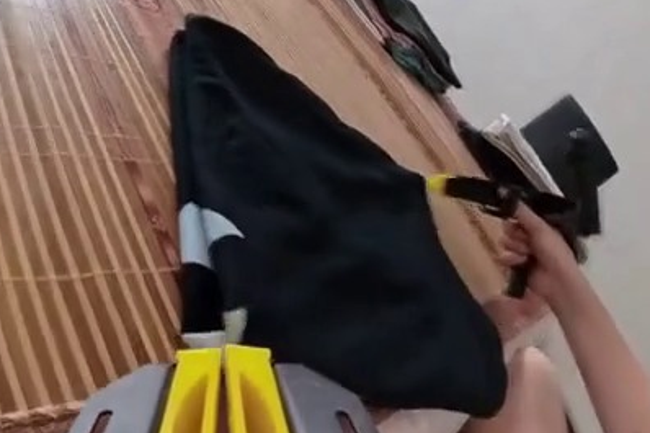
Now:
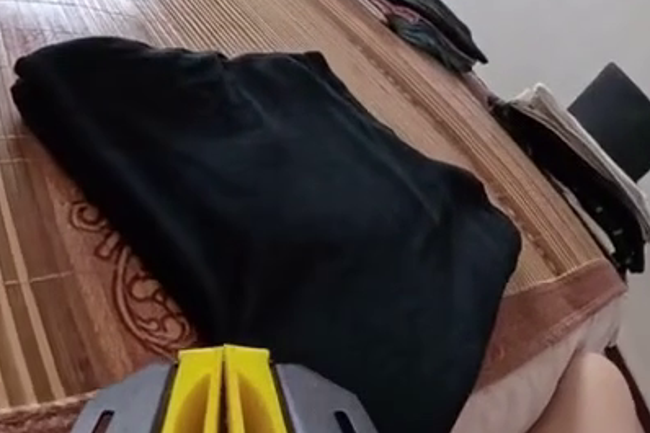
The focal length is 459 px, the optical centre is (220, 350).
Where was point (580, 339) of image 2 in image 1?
[521, 347]
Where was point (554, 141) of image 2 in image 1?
[512, 169]
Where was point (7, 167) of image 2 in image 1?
[170, 174]
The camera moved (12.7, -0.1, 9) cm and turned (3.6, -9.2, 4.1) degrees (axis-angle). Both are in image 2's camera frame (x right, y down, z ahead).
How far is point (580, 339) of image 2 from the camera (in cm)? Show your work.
Same point in image 1: (521, 347)
Lens distortion: too large to triangulate
Depth by eye ~ 48.0 cm
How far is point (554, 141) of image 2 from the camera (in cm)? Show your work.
Same point in image 1: (512, 169)
Lens distortion: too large to triangulate
Depth by eye ~ 79.9 cm
